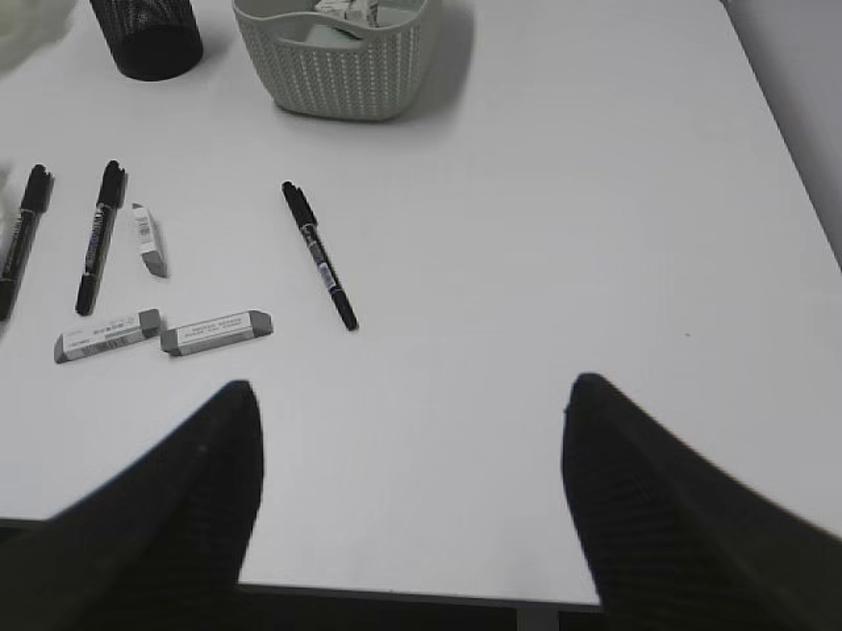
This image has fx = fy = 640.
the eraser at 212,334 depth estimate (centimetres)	39.3
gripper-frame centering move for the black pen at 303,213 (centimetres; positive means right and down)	-7.4, 6.6
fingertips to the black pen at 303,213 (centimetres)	35.5
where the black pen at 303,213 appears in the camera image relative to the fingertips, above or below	above
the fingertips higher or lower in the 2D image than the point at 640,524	higher
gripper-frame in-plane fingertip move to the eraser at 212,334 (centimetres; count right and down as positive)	-12.0, 11.4
